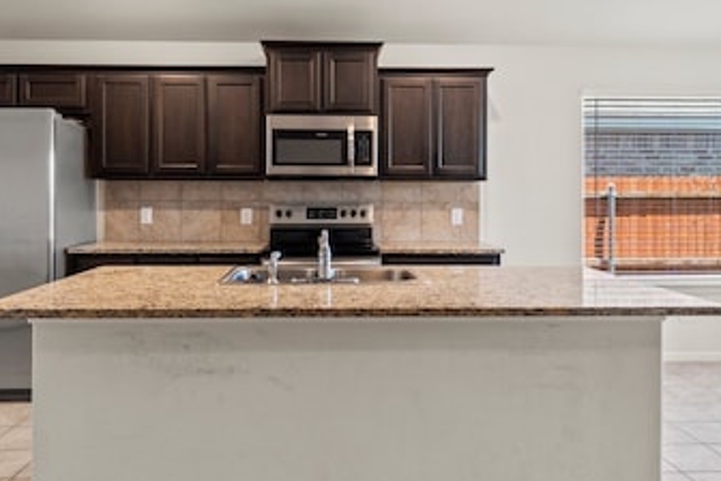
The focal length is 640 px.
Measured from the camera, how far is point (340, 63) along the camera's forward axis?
4355 mm

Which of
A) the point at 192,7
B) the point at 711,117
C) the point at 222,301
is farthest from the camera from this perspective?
the point at 711,117

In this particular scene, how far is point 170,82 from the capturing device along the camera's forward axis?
444cm

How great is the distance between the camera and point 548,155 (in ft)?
16.3

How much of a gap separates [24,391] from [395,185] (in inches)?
112

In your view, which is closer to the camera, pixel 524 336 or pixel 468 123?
pixel 524 336

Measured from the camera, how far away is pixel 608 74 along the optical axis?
495cm

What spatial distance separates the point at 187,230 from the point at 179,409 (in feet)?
9.22

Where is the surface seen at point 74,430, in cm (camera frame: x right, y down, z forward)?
(-96, 63, 216)

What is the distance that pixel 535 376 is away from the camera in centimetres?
227

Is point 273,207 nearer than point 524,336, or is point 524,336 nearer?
point 524,336

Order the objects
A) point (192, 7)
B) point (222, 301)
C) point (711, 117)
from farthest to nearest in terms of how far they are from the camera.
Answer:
point (711, 117) > point (192, 7) > point (222, 301)

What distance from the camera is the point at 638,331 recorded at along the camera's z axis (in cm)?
228

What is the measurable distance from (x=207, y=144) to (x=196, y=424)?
8.84 feet

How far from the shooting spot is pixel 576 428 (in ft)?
7.51

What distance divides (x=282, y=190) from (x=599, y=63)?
8.65 feet

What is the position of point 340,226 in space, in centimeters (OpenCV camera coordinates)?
(-15, -11, 467)

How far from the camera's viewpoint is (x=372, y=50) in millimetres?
4342

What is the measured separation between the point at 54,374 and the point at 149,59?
321 cm

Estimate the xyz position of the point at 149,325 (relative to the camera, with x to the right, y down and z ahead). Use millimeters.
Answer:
(-712, 280, 2152)

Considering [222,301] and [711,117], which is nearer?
[222,301]

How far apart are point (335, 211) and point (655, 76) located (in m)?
2.71

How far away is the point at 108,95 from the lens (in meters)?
4.43
